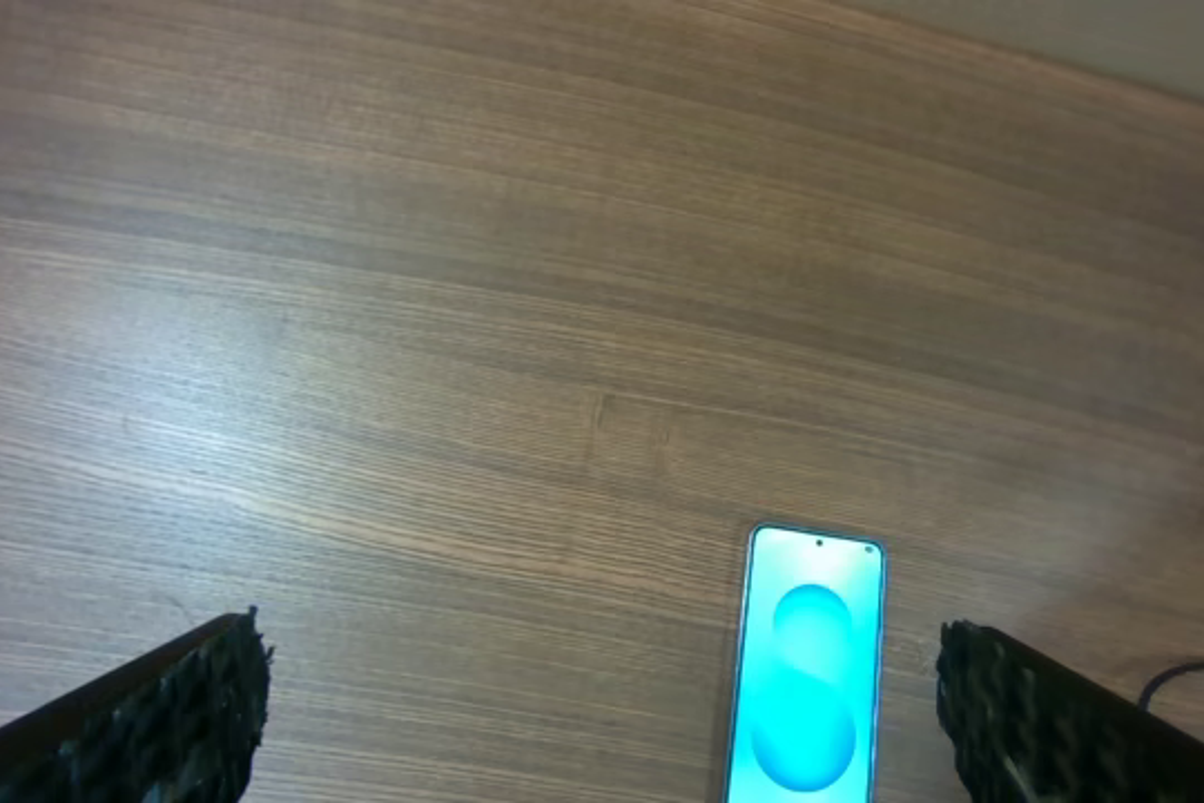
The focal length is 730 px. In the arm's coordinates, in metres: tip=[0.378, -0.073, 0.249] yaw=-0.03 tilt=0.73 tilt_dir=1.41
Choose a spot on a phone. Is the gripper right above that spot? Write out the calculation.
Phone: at (817, 576)
Going straight down, the gripper lands at: (550, 616)
Offset right in the image ≈ 0.131 m
Offset up in the image ≈ 0.020 m
Image right, in the arm's axes = (cos(yaw), sin(yaw)) = (cos(-0.03), sin(-0.03)) = (1.000, -0.030)
Image up, in the arm's axes = (-sin(yaw), cos(yaw)) = (0.030, 1.000)
Move = offset right · image right + offset up · image up = 0.131 · (1.000, -0.030) + 0.020 · (0.030, 1.000) = (0.132, 0.016) m
New position = tip + move = (0.378, -0.073) + (0.132, 0.016) = (0.510, -0.057) m
Length of the move = √(0.132² + 0.016²) = 0.133 m
Lined up (within 0.02 m)? 0.133 ≥ 0.02, so no
